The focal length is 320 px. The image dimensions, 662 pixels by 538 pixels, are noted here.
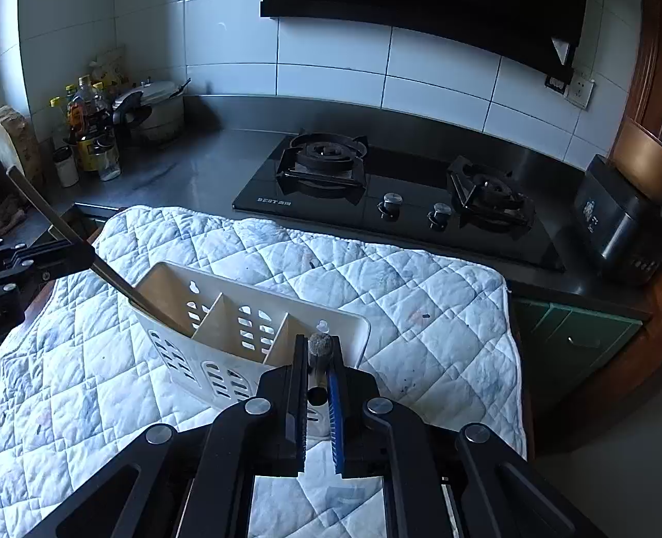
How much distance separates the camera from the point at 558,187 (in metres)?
0.87

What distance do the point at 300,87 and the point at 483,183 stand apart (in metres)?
0.61

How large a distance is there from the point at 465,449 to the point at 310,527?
0.27 metres

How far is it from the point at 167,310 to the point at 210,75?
0.93 metres

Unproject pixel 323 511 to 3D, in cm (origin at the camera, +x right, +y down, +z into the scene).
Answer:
(-0.3, 23.4, 24.2)

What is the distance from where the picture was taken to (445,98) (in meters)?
0.81

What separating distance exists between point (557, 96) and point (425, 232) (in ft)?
2.31

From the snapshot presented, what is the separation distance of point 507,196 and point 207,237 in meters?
0.68

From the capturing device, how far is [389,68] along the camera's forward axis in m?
0.78

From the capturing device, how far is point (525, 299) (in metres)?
0.57

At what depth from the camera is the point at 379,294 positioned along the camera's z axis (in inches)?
17.85

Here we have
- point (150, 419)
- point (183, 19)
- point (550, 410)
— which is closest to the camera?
point (150, 419)

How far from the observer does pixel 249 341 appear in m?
0.30

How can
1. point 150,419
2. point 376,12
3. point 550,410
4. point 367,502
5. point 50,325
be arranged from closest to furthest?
point 367,502, point 150,419, point 50,325, point 376,12, point 550,410

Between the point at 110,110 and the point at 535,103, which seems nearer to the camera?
the point at 110,110

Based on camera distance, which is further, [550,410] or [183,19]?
[550,410]

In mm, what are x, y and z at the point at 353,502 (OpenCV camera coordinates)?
(26, 229, 251)

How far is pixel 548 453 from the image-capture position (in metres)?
0.92

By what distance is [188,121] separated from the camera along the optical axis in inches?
36.94

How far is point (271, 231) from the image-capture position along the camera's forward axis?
1.724ft

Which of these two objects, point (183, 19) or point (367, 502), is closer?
point (367, 502)

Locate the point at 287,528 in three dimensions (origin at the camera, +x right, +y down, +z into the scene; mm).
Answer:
(-36, 246, 225)

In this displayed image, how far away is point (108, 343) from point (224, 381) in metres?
0.22
